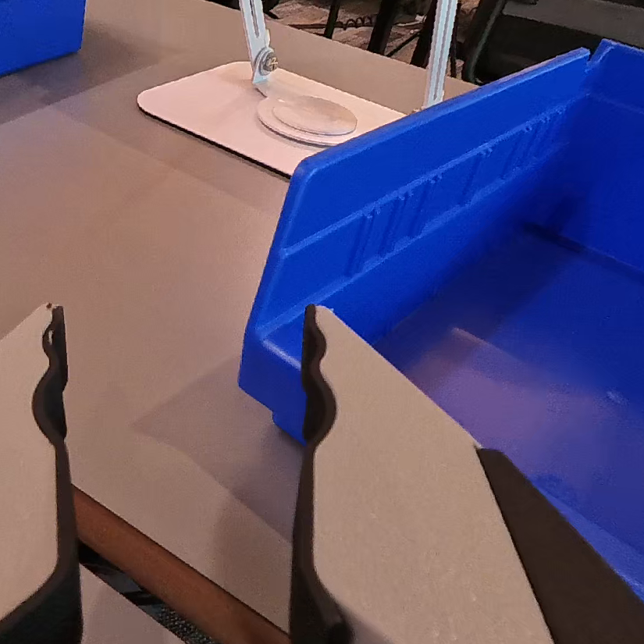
Looking at the spot at pixel (x=206, y=113) and the spot at pixel (x=149, y=585), the one further back is the spot at pixel (x=206, y=113).
From where the picture was taken, the spot at pixel (x=199, y=264) is about 31.5 cm away.
The estimated depth of the spot at pixel (x=601, y=279) from the camera is 39.9 cm.
The camera sees the spot at pixel (x=332, y=302) at a depth of 23.8 cm.
As the crow flies, the spot at pixel (x=601, y=279) to the spot at pixel (x=332, y=302) is 21.9 cm.
The range from the camera to the spot at pixel (x=558, y=209) is 41.6 cm.
The actual distance between the spot at pixel (x=149, y=585) and the spot at pixel (x=206, y=113) is close to 36.0 cm.
The real-world distance between the spot at pixel (x=558, y=209) and the spot at pixel (x=199, y=264) is approximately 22.3 cm.
